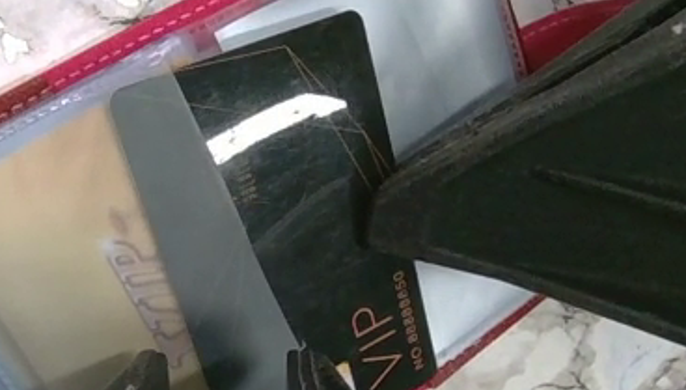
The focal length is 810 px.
I'd like the distance from the camera to the surface at (310, 273).
A. 8 centimeters B. 3 centimeters C. 16 centimeters
C. 16 centimeters
I'd like the distance from the camera to the surface at (539, 312).
A. 36 centimeters B. 13 centimeters C. 8 centimeters D. 22 centimeters
D. 22 centimeters
I'd like the distance from the camera to the surface at (267, 232).
A. 16 centimeters B. 59 centimeters C. 31 centimeters
A. 16 centimeters
I'd like the distance from the camera to the surface at (668, 64).
A. 25 centimeters B. 14 centimeters
B. 14 centimeters
I'd like the distance from the camera to the surface at (653, 245).
A. 2 centimeters B. 7 centimeters C. 15 centimeters D. 3 centimeters
C. 15 centimeters
I'd like the distance from the camera to the surface at (355, 204).
A. 17 centimeters B. 30 centimeters
A. 17 centimeters
What is the depth value of the surface at (608, 226)?
A. 15 centimeters B. 33 centimeters
A. 15 centimeters
